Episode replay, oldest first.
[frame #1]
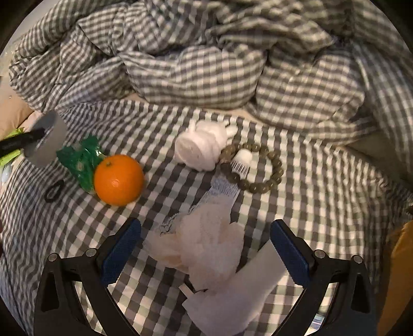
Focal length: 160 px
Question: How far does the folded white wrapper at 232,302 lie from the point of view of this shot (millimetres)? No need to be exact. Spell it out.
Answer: seventy-nine millimetres

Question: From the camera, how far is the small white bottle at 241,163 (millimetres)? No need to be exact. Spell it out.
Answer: one hundred seventy-three millimetres

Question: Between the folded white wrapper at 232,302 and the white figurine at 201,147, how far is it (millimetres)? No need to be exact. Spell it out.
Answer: one hundred thirty-six millimetres

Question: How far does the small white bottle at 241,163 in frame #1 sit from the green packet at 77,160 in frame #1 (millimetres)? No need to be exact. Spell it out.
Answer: two hundred one millimetres

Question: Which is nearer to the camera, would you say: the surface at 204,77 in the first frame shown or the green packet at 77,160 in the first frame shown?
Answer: the green packet at 77,160 in the first frame shown

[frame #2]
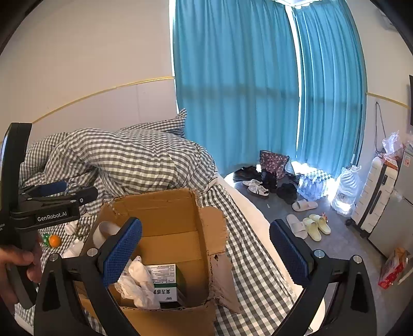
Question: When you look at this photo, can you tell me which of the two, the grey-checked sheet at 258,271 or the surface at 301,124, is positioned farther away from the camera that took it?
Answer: the surface at 301,124

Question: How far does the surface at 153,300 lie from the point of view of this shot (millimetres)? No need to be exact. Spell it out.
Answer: one hundred seventy-four millimetres

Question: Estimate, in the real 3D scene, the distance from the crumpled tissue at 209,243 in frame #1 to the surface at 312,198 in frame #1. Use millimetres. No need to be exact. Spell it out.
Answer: one hundred thirty-four millimetres

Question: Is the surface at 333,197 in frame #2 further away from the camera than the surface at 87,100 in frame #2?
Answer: yes

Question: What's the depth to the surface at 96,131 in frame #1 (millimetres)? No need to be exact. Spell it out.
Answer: two hundred eighteen millimetres

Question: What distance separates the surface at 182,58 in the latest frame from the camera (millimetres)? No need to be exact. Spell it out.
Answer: one thousand one hundred seventy-eight millimetres

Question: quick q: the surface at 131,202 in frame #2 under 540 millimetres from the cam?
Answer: yes

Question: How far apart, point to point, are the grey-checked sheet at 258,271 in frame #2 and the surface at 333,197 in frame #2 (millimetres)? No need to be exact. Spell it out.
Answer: one thousand five hundred eighteen millimetres

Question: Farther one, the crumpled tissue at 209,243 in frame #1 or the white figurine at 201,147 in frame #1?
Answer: the white figurine

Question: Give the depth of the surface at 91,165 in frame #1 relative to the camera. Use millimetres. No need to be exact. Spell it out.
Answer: one hundred fifty-three millimetres

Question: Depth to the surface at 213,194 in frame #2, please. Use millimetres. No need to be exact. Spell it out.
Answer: five hundred sixty-nine millimetres

